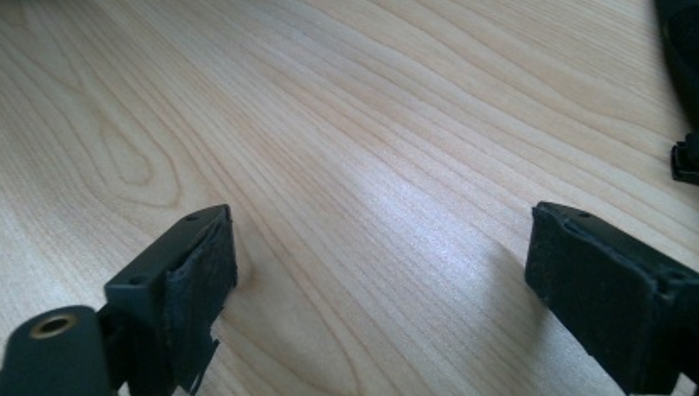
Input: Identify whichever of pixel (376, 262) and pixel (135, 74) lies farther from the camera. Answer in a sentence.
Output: Pixel (135, 74) is further away.
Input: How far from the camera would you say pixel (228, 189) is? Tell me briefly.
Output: Depth: 115 millimetres.
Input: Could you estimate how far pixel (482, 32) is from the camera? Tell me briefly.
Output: Roughly 151 millimetres from the viewpoint.
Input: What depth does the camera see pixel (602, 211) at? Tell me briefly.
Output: 111 millimetres or so.
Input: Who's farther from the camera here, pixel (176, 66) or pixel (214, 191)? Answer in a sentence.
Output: Pixel (176, 66) is farther.
